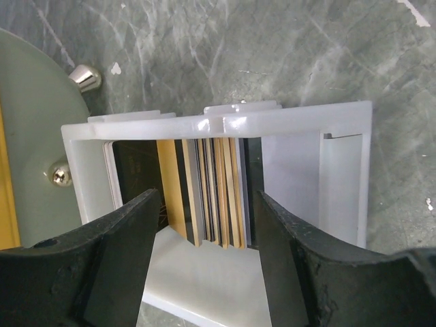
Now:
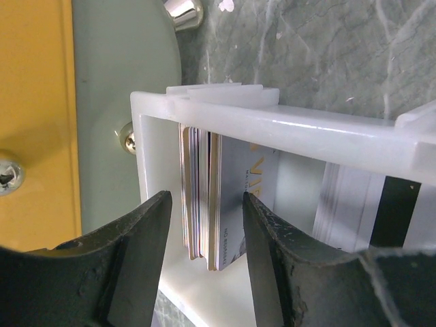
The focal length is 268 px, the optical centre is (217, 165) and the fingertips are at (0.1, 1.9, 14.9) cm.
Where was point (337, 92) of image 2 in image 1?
[192, 112]
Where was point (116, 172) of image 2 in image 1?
[48, 206]
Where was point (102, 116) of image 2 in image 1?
[30, 161]
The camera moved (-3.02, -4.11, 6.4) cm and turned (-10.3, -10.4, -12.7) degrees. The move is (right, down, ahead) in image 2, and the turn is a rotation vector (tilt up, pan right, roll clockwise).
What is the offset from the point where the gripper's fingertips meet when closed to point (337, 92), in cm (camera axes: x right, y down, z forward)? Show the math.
In image 1: (192, 112)
Lens distortion: small
Corrected for the turn = (192, 112) rotated by (10.3, 10.4, 12.7) degrees = (259, 60)
Disparity in x = 259 − 337 = -78 px
Pixels from centre = 259 − 217 = 42 px
Depth = (focal length × move right − pixels from centre × move ahead) / disparity = (268 × (-3.02) − 42 × 6.4) / (-78) = (-809.36 − 268.8) / (-78) = -1078.16 / (-78) = 13.8 cm
Right of the camera = (x − centre x) × depth / focal length = (337 − 217) × 13.8 / 268 = 6.2 cm
Down from the camera = (y − centre y) × depth / focal length = (92 − 165) × 13.8 / 268 = -3.8 cm
Offset = (right, down, depth) − fingertips = (6.2, -3.8, 13.8) − (0.1, 1.9, 14.9) = (6.1, -5.7, -1.1) cm
Between the fingers? no
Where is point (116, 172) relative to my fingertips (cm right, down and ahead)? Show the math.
In image 1: (48, 206)
Lens distortion: small
Corrected for the turn = (48, 206) rotated by (10.3, 10.4, 12.7) degrees = (110, 127)
Disparity in y = 127 − 172 = -45 px
Pixels from centre = 127 − 165 = -38 px
Depth = (focal length × move down − pixels from centre × move ahead) / disparity = (268 × (-4.11) − (-38) × 6.4) / (-45) = (-1101.48 − (-243.2)) / (-45) = -858.28 / (-45) = 19.1 cm
Right of the camera = (x − centre x) × depth / focal length = (116 − 217) × 19.1 / 268 = -7.2 cm
Down from the camera = (y − centre y) × depth / focal length = (172 − 165) × 19.1 / 268 = 0.5 cm
Offset = (right, down, depth) − fingertips = (-7.2, 0.5, 19.1) − (0.1, 1.9, 14.9) = (-7.3, -1.4, 4.2) cm
Between the fingers? no
